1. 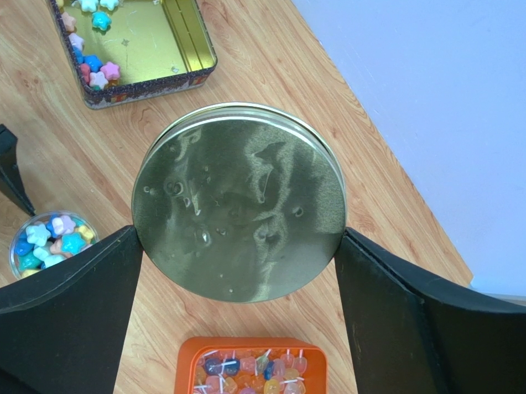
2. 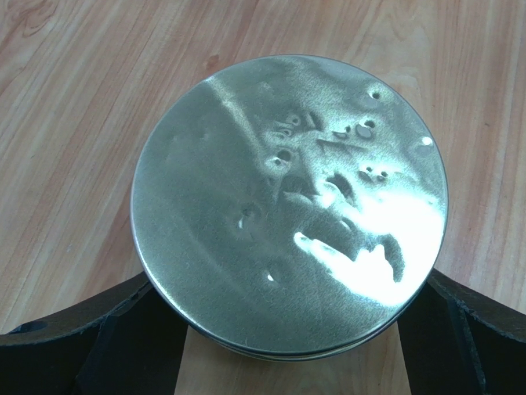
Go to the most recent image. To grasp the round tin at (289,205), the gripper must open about 80 mm.
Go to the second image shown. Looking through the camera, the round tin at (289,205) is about 92 mm away.
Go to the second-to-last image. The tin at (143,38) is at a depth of 485 mm.
